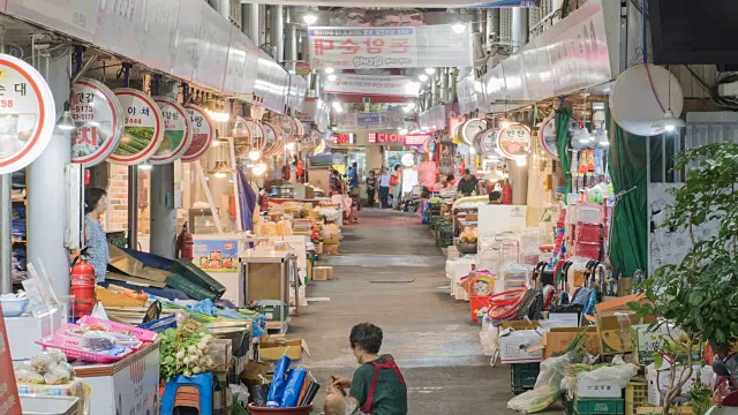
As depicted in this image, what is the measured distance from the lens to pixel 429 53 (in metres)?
22.3

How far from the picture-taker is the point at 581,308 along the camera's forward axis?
12.3 metres

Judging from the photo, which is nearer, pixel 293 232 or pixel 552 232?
pixel 552 232

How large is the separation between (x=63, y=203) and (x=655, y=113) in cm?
556

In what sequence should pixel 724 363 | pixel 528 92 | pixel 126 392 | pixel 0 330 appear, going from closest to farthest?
pixel 0 330 → pixel 724 363 → pixel 126 392 → pixel 528 92

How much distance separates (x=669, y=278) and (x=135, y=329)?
4077 millimetres

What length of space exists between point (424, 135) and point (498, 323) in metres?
42.0

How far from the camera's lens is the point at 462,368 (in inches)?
531

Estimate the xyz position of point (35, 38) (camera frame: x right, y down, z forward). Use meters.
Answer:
(-2.26, -1.15, 7.56)

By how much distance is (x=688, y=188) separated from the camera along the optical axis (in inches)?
228

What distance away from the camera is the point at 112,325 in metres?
7.93

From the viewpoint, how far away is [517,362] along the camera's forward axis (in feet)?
38.8

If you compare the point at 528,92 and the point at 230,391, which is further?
the point at 528,92

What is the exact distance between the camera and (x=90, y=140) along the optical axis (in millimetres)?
8242

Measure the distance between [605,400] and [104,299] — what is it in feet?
14.5

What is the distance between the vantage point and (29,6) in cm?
658

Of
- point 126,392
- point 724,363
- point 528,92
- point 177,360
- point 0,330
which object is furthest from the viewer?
point 528,92

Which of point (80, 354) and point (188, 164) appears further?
point (188, 164)

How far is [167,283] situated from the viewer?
38.2 feet

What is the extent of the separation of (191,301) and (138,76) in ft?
9.90

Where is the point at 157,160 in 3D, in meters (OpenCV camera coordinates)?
(-2.10, -0.46, 11.09)

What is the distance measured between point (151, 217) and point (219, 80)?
198cm

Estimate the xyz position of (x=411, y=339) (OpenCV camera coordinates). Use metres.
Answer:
(0.59, 1.84, 15.54)
